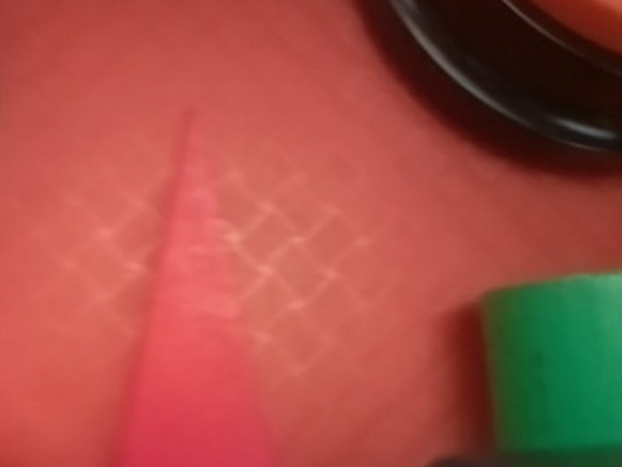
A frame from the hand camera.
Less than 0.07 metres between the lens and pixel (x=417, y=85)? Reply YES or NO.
NO

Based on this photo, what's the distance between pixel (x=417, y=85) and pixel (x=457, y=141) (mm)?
approx 13 millimetres

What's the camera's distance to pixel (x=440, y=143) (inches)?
Somewhere near 5.0 inches.

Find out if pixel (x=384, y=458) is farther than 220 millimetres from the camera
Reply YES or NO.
NO

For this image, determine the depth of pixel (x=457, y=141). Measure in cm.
Depth: 12.8 centimetres.

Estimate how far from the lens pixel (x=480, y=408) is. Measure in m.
Close to 0.116 metres.

